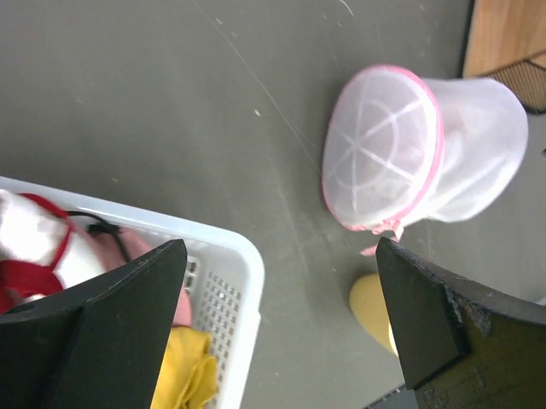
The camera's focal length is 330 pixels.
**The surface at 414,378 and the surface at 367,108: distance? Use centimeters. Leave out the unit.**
28.1

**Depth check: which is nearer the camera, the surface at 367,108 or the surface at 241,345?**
surface at 241,345

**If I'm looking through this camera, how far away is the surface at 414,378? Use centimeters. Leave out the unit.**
10.7

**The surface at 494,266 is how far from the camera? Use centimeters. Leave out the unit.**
49.6

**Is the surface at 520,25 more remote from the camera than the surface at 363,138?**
Yes

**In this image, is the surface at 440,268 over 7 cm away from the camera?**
Yes

